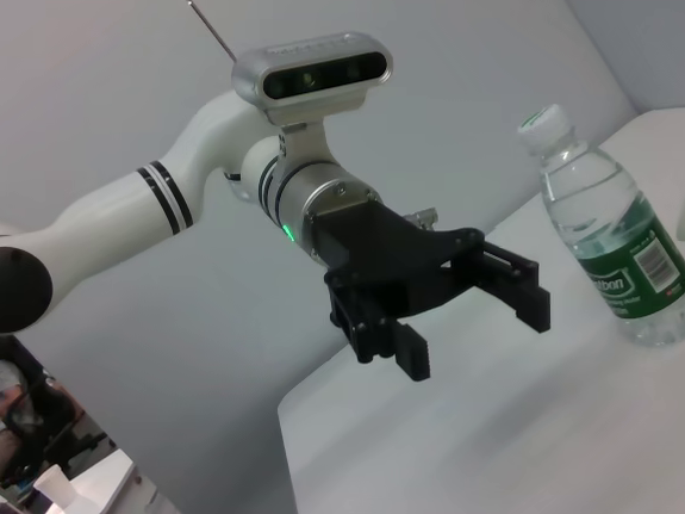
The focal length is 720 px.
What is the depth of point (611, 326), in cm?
55.6
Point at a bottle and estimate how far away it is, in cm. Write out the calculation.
Location: (612, 236)
Edge pixels: (571, 251), (647, 198)
Apparent span = √((647 − 571)² + (251 − 198)²) = 93 px
Actual span ≈ 5.9 cm
Distance from the camera = focal length × actual span / apparent span = 720 × 5.9 / 93 = 45.7 cm
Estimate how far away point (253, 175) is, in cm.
54.6
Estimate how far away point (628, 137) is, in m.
0.885
